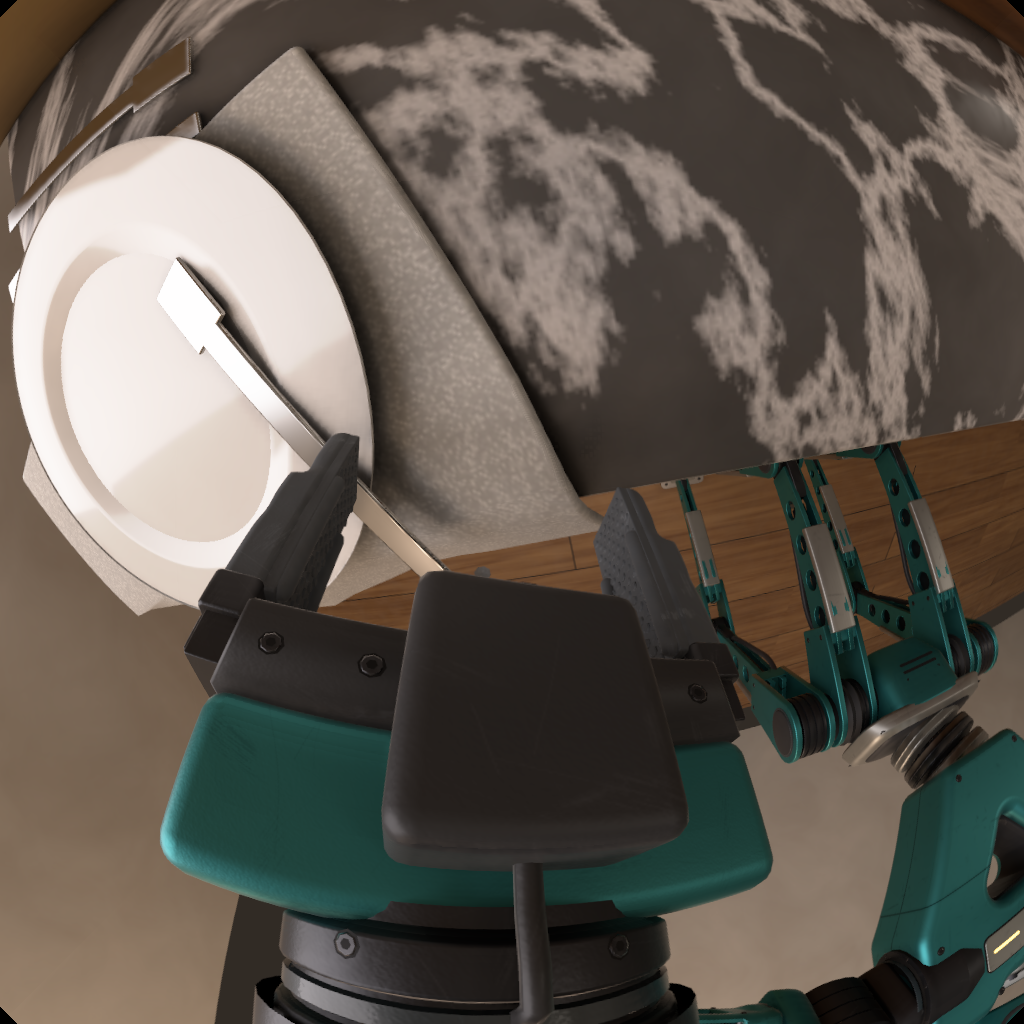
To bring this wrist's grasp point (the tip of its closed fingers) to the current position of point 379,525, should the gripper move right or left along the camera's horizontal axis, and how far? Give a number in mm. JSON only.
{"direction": "left", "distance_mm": 47}

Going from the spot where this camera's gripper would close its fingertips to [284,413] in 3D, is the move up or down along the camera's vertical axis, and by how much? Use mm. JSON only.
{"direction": "up", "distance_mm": 32}

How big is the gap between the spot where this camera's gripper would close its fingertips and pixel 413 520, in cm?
5.7

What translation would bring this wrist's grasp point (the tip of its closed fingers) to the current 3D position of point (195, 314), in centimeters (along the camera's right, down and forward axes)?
(-12.3, -7.5, -2.6)

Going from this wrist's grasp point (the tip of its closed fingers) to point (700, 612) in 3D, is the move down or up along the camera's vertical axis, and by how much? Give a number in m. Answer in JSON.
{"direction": "down", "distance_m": 0.035}

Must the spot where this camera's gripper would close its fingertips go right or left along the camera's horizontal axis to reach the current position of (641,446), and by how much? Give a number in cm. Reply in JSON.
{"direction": "right", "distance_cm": 6.8}

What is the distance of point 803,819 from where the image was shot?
1383mm

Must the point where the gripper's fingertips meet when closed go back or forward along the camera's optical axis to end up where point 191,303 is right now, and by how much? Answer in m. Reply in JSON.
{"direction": "back", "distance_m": 0.028}

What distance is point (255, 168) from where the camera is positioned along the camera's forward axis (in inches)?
4.26

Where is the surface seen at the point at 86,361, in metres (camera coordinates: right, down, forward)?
(-0.237, -0.084, 0.144)

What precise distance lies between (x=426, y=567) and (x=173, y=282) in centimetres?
17.4

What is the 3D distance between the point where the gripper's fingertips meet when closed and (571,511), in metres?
0.053

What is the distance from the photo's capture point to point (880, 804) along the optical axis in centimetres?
123.4

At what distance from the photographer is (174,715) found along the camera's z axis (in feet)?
3.112

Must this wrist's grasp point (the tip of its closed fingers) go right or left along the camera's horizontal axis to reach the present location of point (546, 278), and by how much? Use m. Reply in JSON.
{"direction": "right", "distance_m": 0.023}

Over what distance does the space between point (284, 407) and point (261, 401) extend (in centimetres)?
1.2

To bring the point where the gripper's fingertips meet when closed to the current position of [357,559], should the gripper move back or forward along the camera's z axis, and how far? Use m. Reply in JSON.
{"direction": "forward", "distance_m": 0.073}

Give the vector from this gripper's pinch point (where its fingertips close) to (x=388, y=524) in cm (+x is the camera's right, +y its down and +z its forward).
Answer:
(-4.2, 1.3, 1.9)

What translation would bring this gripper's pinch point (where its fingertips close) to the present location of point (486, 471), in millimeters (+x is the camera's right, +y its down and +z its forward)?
(-1, -10, 24)
